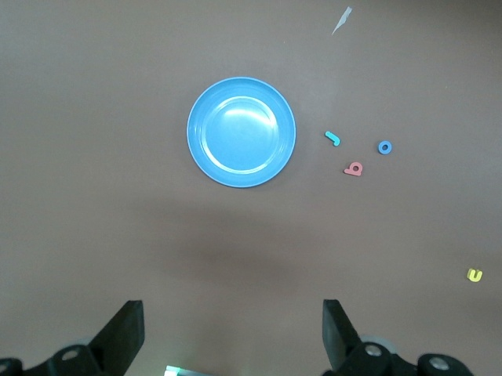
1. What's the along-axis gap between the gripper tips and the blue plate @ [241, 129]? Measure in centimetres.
That'd be 41.6 cm.
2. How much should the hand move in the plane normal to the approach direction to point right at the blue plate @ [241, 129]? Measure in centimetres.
Move 1.3 cm left and 14.1 cm up.
